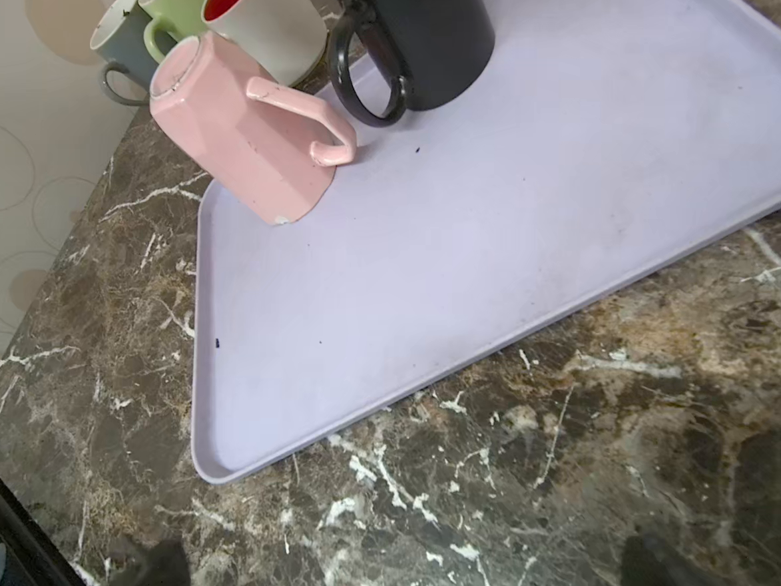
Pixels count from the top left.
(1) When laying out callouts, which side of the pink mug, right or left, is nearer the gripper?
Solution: right
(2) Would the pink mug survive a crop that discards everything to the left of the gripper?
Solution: no
